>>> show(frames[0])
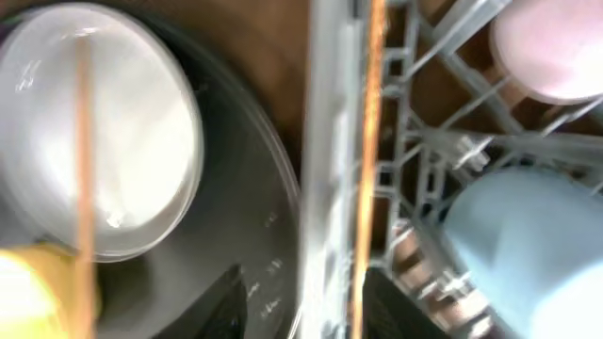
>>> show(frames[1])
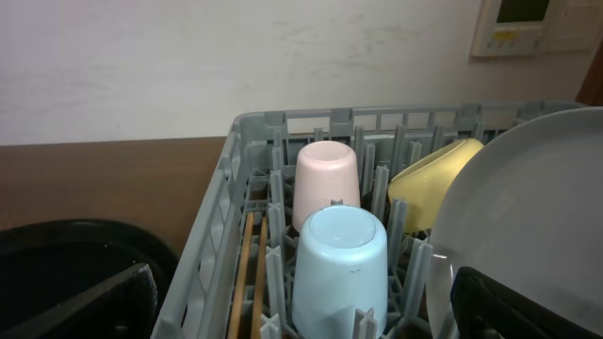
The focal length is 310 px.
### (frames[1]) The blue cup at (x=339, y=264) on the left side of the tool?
no

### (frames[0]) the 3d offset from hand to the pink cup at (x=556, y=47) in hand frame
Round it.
Move 11 centimeters right, 6 centimeters up and 7 centimeters forward.

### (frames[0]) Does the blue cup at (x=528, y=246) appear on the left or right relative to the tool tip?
Right, no doubt.

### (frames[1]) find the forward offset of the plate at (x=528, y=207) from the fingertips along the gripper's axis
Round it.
That'd be 10 centimeters.

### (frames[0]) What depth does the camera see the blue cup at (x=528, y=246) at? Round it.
11 centimeters or so.

